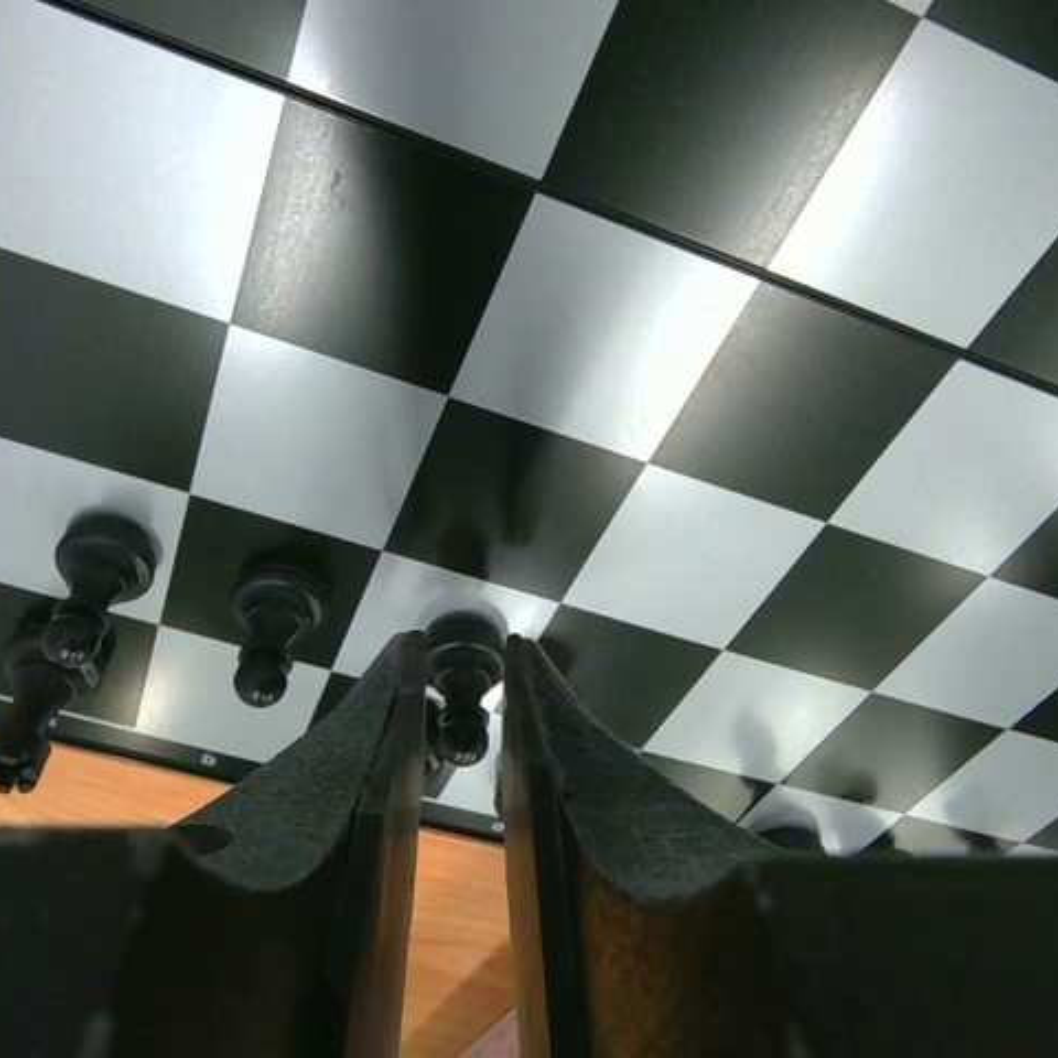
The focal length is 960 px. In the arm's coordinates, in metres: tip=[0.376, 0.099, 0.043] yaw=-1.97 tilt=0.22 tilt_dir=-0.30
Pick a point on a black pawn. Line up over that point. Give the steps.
Black pawn: at (281, 594)
Spot straight below the gripper: (464, 589)
Error right in the picture ≈ -0.030 m
Error up in the picture ≈ 0.001 m
Picture right, in the arm's axes = (cos(yaw), sin(yaw)) = (cos(-1.97), sin(-1.97)) = (-0.389, -0.921)
Picture up, in the arm's axes = (-sin(yaw), cos(yaw)) = (0.921, -0.389)
Move = error right × picture right + error up × picture up = -0.030 × (-0.389, -0.921) + 0.001 × (0.921, -0.389) = (0.013, 0.027) m
Target = tip + move = (0.376, 0.099) + (0.013, 0.027) = (0.389, 0.126) m
Distance to move = √(0.013² + 0.027²) = 0.030 m
Lined up to begin with (within 0.02 m)? 0.030 ≥ 0.02, so no
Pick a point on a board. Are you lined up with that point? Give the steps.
Board: at (781, 342)
Spot straight below the gripper: (464, 589)
Error right in the picture ≈ 0.043 m
Error up in the picture ≈ 0.048 m
Picture right, in the arm's axes = (cos(yaw), sin(yaw)) = (cos(-1.97), sin(-1.97)) = (-0.389, -0.921)
Picture up, in the arm's axes = (-sin(yaw), cos(yaw)) = (0.921, -0.389)
Move = error right × picture right + error up × picture up = 0.043 × (-0.389, -0.921) + 0.048 × (0.921, -0.389) = (0.027, -0.058) m
Target = tip + move = (0.376, 0.099) + (0.027, -0.058) = (0.403, 0.041) m
Distance to move = √(0.027² + (-0.058)²) = 0.064 m
Lined up (within 0.02 m)? 0.064 ≥ 0.02, so no
